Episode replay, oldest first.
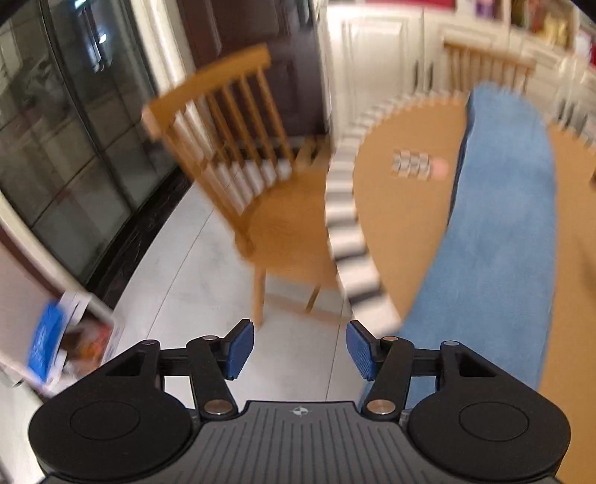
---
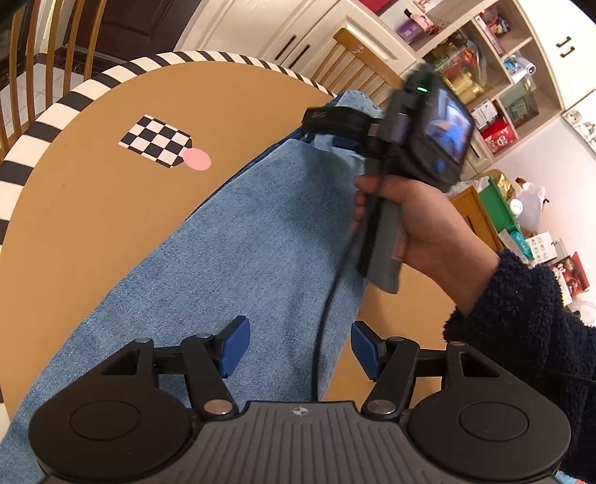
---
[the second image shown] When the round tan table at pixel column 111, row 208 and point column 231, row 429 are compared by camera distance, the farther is the round tan table at pixel column 111, row 208.
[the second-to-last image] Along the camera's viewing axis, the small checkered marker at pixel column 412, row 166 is 34.8 cm out.
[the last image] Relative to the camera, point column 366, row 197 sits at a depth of 23.1 cm.
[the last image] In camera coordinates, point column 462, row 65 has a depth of 93.4 cm.
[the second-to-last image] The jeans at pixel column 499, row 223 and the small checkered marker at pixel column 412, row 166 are 14.6 cm apart.
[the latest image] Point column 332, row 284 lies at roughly 22.2 cm from the camera.
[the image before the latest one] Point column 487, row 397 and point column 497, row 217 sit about 29.1 cm from each other.
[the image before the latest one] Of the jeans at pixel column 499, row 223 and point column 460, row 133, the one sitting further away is point column 460, row 133.
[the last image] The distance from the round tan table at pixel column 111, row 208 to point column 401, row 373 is 17.9 cm.
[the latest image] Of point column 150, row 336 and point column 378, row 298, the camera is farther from point column 378, row 298.
